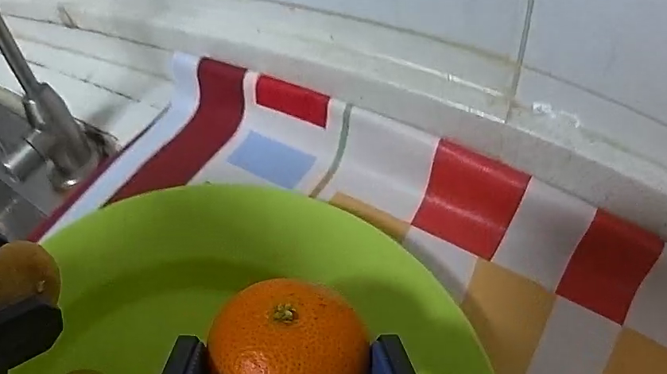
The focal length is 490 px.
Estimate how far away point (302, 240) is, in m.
0.187
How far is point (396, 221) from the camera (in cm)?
21.0
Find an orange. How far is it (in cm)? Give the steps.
Position in the image: (286, 342)
Edges: (209, 356), (368, 356)
Size in the image = 368 - 209 = 159 px
Real size ~ 3.8 cm
Depth = focal length * real size / size in the image = 490 * 3.8 / 159 = 11.7 cm
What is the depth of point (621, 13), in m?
0.128
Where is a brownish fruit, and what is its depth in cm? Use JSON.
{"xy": [21, 271], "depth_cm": 12.7}
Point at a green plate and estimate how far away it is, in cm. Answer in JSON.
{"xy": [149, 267], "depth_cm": 19.6}
